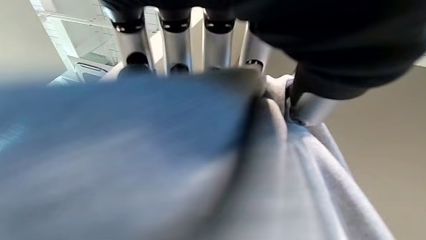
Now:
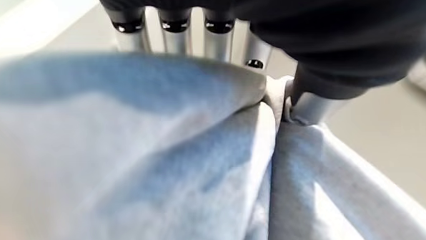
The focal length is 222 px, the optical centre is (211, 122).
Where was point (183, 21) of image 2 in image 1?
on the gripper
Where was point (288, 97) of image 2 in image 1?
on the gripper
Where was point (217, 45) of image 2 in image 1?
on the gripper
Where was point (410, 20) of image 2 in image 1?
on the gripper
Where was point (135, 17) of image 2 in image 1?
on the gripper
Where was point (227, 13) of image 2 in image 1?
on the gripper
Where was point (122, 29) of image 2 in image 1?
on the gripper
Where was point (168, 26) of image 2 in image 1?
on the gripper
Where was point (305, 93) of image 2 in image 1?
on the gripper
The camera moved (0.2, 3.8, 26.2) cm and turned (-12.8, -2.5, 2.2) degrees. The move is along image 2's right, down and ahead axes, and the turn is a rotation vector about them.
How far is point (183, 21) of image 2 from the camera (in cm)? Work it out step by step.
Same point in image 1: it moves with the camera, so can't triangulate
Estimated depth: about 10.8 cm
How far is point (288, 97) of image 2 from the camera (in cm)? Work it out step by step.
Same point in image 1: it moves with the camera, so can't triangulate
Estimated depth: about 10.9 cm
